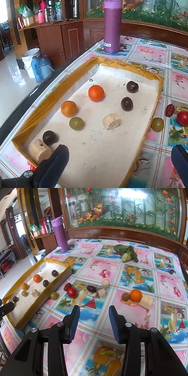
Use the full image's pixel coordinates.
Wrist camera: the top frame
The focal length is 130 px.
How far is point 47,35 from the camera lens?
143.4 cm

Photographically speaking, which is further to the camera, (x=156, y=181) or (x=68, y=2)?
(x=68, y=2)

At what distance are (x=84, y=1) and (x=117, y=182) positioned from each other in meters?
1.524

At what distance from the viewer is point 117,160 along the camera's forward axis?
0.188 metres

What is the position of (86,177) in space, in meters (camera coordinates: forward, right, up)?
(0.172, -0.016, -0.123)

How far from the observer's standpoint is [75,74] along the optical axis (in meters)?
0.303

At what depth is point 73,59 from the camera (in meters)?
0.448

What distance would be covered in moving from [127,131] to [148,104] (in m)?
0.084

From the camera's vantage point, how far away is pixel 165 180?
15.0cm

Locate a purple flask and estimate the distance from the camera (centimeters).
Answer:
[112, 25], 42.2 centimeters

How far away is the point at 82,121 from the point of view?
238mm

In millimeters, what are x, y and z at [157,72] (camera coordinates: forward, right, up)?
(373, 192, 71)

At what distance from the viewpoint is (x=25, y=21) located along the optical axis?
1.488m

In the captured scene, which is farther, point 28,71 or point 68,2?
point 28,71

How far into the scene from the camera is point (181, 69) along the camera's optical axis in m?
0.386

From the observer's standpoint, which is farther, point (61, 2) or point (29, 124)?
point (61, 2)

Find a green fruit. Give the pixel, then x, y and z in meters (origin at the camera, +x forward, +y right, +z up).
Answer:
[76, 123], at (0.231, -0.031, -0.051)

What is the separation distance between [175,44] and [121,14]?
946 millimetres

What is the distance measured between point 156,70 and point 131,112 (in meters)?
0.205
